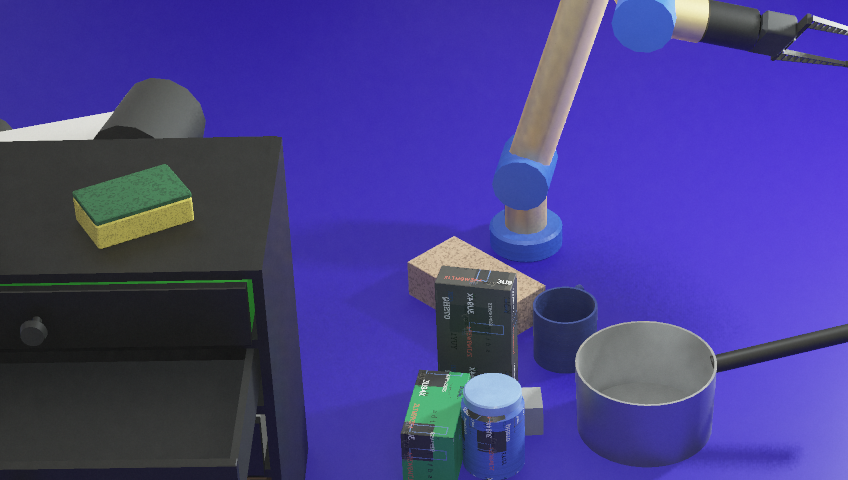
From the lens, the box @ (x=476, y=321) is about 260 cm away.
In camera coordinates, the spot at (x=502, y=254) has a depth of 294 cm.
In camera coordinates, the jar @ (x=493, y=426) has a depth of 250 cm.
